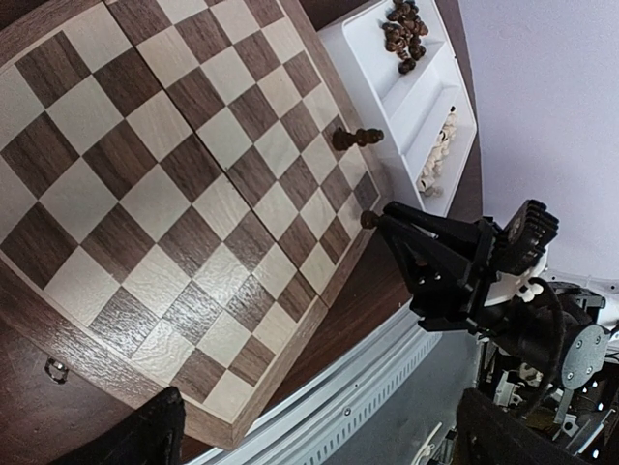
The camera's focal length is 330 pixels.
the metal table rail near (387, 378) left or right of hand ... right
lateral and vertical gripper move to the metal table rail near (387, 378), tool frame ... right by 89 millimeters, then down by 251 millimeters
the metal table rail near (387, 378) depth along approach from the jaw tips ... 236 millimeters
